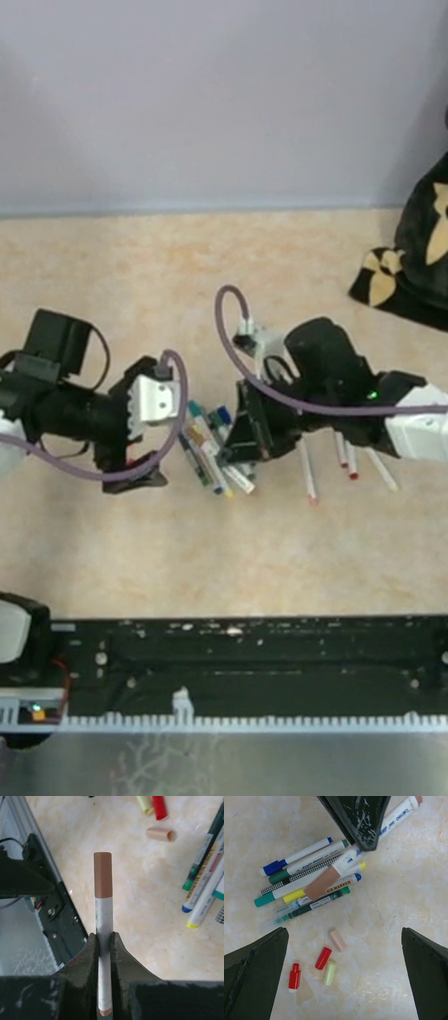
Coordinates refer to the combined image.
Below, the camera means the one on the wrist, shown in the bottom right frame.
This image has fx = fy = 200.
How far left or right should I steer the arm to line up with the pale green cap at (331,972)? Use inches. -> Approximately 0.7in left.
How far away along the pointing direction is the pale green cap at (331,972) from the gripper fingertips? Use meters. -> 0.029m in the pointing direction.
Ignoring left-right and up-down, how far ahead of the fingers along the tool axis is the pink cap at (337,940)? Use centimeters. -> The pink cap at (337,940): 6.2cm.
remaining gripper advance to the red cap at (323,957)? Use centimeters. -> Estimated 4.6cm.
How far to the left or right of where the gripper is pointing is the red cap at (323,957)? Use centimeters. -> For the red cap at (323,957): 2.9cm left.
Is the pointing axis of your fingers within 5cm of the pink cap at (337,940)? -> no
